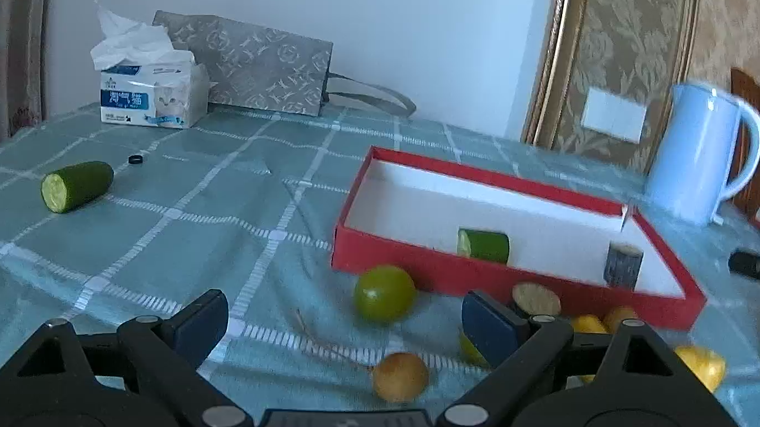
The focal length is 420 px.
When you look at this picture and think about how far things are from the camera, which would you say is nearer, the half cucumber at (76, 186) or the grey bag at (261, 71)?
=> The half cucumber, I think.
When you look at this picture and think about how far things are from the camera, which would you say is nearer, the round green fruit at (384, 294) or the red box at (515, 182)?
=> The round green fruit, I think.
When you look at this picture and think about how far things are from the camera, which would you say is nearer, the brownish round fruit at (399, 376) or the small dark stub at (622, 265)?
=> The brownish round fruit, I think.
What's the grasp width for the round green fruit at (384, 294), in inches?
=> 1.4 in or so.
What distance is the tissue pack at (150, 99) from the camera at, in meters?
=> It's 0.471 m away.
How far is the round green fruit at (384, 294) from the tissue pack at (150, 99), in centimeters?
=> Looks like 40.5 cm.
